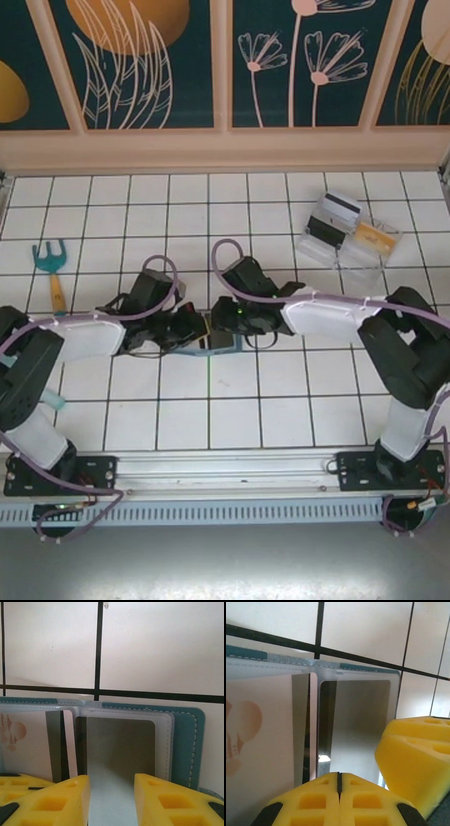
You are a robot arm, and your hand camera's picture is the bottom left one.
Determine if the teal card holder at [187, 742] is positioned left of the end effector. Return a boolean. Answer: False
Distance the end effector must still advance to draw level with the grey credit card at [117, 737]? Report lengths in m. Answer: 0.026
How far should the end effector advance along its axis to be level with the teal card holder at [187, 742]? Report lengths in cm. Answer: 1.5
